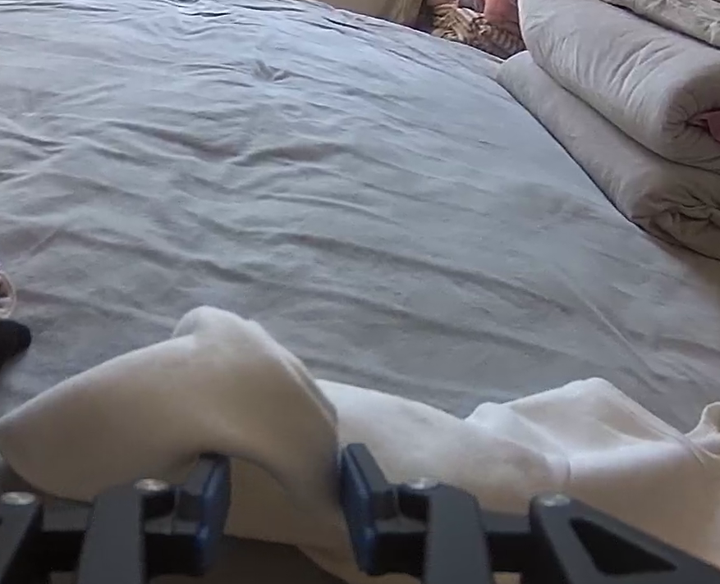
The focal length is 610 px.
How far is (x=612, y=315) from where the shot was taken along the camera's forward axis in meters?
0.473

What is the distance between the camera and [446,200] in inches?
21.57

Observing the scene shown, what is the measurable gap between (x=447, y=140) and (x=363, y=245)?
345mm

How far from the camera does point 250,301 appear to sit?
33.4 centimetres

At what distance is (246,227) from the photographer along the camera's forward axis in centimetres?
39.7

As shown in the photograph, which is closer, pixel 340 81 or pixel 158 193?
pixel 158 193

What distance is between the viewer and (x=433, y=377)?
1.091 ft

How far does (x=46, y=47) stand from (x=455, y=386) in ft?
1.887

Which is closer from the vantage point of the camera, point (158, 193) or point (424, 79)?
point (158, 193)

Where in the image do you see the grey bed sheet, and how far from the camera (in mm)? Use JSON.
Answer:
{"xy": [209, 127], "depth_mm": 516}

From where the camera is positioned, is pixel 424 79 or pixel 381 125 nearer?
pixel 381 125

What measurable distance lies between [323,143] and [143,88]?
0.188 m

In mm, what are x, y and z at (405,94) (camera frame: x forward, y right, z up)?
(822, 67, 272)

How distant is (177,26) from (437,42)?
693 mm

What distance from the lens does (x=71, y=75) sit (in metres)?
0.534

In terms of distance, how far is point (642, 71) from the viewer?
0.706 meters

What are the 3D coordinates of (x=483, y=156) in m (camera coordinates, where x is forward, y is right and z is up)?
(0.708, 0.148, 0.160)

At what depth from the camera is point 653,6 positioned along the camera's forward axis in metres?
0.773
